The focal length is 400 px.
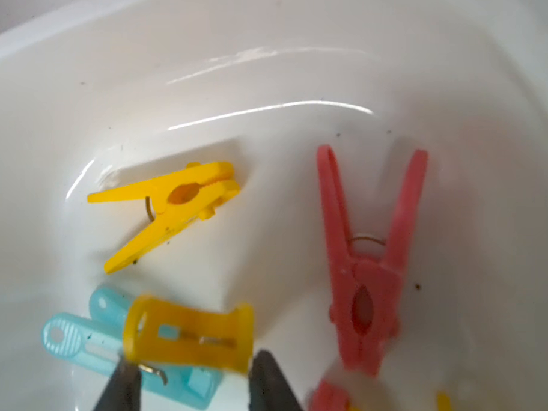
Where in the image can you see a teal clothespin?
[77,343]

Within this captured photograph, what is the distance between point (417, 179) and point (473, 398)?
5.1 centimetres

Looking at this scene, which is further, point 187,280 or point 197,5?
point 187,280

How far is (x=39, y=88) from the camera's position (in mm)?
97

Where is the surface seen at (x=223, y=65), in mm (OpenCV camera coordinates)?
(-14, -36, 106)

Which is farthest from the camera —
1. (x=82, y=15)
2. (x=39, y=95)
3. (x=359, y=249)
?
(x=359, y=249)

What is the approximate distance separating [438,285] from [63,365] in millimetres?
131

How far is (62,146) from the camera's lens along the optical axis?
131 millimetres

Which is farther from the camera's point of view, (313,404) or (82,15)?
(313,404)

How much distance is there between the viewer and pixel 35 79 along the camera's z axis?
0.303ft

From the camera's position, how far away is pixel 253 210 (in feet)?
0.43

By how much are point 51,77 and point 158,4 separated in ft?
0.13

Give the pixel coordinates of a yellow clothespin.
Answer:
(186, 340)

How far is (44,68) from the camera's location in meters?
0.09

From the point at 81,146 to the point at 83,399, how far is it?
0.09 metres

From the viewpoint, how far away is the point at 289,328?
0.13 metres

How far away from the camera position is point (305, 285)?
5.15 inches

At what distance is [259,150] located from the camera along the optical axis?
0.422ft

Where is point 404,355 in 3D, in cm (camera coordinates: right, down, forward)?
(3.3, 3.6, 12.5)
